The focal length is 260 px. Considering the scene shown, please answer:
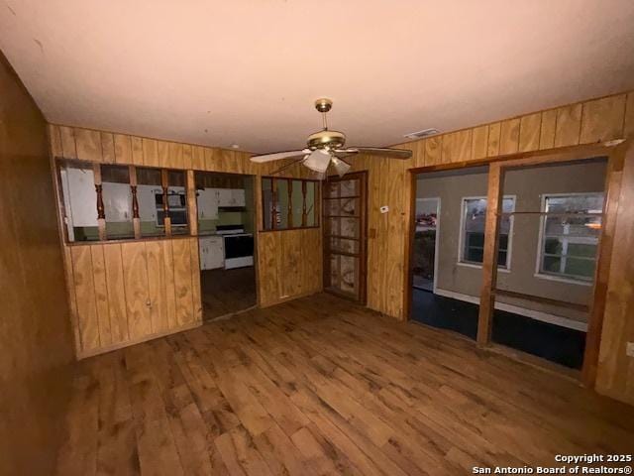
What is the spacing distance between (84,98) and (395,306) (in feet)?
12.4

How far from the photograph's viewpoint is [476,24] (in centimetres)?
119

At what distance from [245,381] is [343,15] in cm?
261

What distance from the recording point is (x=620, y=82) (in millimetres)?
1744

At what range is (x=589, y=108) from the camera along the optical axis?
2.04 meters

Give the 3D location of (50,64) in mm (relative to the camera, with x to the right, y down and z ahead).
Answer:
(-1487, -963, 1470)

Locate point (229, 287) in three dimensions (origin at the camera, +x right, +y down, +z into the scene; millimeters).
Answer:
(-1697, 949, 5105)

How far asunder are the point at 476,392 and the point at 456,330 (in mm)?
1492

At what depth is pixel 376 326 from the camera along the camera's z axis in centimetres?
335

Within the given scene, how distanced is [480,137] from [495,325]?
268cm

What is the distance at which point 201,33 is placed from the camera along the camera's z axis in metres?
1.22

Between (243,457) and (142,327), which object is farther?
(142,327)

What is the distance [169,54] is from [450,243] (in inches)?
202

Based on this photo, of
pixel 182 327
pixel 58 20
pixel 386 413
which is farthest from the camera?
pixel 182 327

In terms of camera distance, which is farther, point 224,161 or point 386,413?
point 224,161

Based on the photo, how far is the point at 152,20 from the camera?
1.13 m

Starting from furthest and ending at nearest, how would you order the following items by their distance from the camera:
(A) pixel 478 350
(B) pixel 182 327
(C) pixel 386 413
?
1. (B) pixel 182 327
2. (A) pixel 478 350
3. (C) pixel 386 413

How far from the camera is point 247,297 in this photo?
447cm

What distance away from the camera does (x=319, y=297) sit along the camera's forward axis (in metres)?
4.42

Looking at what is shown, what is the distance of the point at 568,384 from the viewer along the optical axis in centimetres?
224

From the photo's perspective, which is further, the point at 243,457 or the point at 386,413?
the point at 386,413

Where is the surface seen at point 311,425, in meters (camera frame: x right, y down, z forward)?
(-0.04, 1.30, 1.83)

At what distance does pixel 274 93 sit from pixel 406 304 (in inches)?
114
